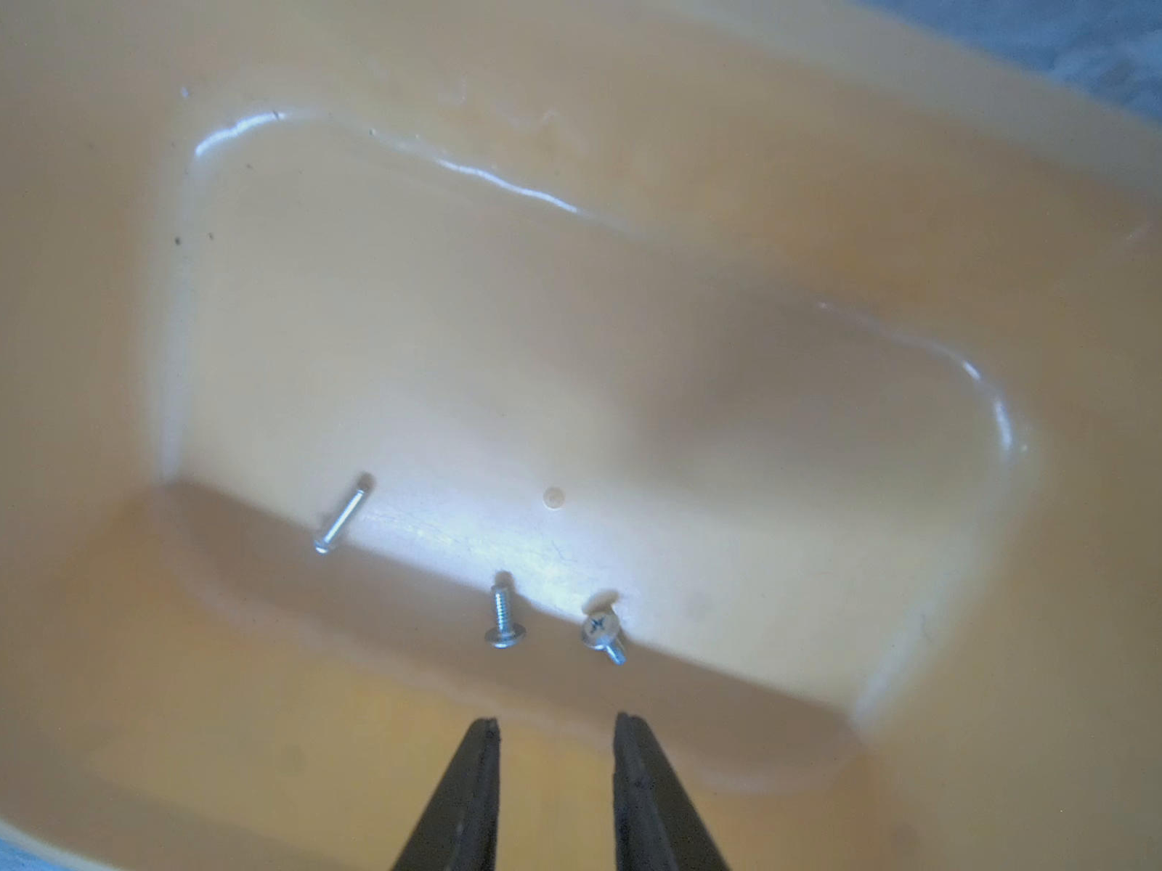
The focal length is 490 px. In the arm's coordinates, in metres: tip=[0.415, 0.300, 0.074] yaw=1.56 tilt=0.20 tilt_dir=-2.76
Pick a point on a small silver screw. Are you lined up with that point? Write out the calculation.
Small silver screw: at (507, 633)
Spot straight below the gripper: (573, 590)
Gap right in the image ≈ -0.021 m
Gap up in the image ≈ -0.014 m
Image right, in the arm's axes = (cos(yaw), sin(yaw)) = (cos(1.56), sin(1.56)) = (0.011, 1.000)
Image up, in the arm's axes = (-sin(yaw), cos(yaw)) = (-1.000, 0.011)
Move = gap right × image right + gap up × image up = -0.021 × (0.011, 1.000) + (-0.014) × (-1.000, 0.011) = (0.014, -0.021) m
Goal = tip + move = (0.415, 0.300) + (0.014, -0.021) = (0.429, 0.279) m
Length of the move = √(0.014² + (-0.021)²) = 0.025 m
Lined up (within 0.02 m)? 0.025 ≥ 0.02, so no
